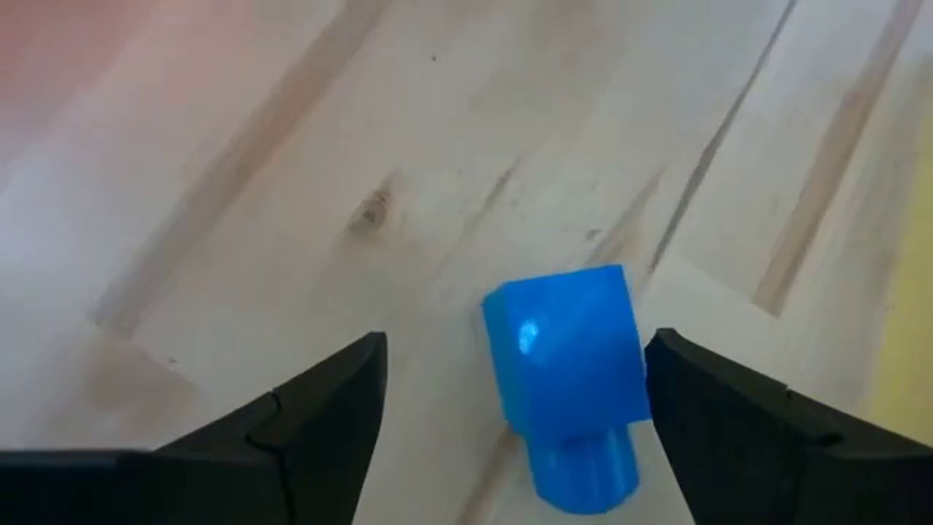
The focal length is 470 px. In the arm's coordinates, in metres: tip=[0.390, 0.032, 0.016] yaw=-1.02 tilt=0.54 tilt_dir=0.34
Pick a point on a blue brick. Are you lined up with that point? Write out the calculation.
Blue brick: pixel (567, 381)
Spot straight below the gripper: (514, 349)
Offset right in the picture ≈ 0.013 m
Offset up in the picture ≈ -0.008 m
Picture right, in the arm's axes = (cos(yaw), sin(yaw)) = (cos(-1.02), sin(-1.02)) = (0.523, -0.852)
Picture up, in the arm's axes = (-sin(yaw), cos(yaw)) = (0.852, 0.523)
Move = offset right × picture right + offset up × picture up = 0.013 × (0.523, -0.852) + (-0.008) × (0.852, 0.523) = (0.000, -0.015) m
Goal = tip + move = (0.390, 0.032) + (0.000, -0.015) = (0.390, 0.017) m
Length of the move = √(0.000² + (-0.015)²) = 0.015 m
Lined up (within 0.02 m)? 0.015 < 0.02, so yes
